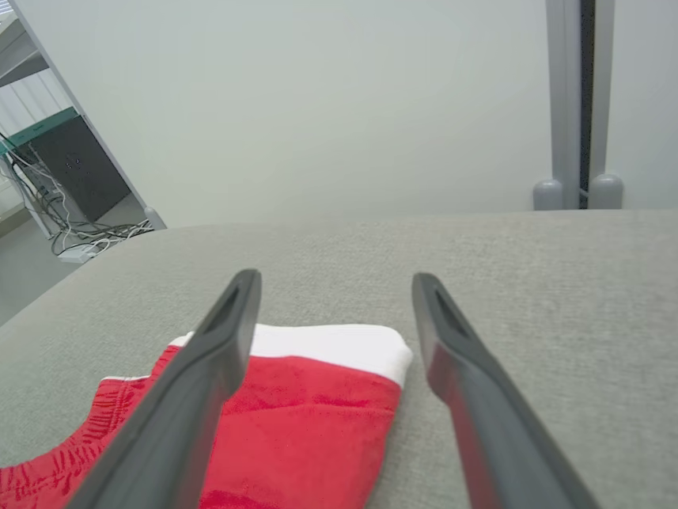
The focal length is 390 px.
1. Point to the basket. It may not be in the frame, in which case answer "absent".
absent
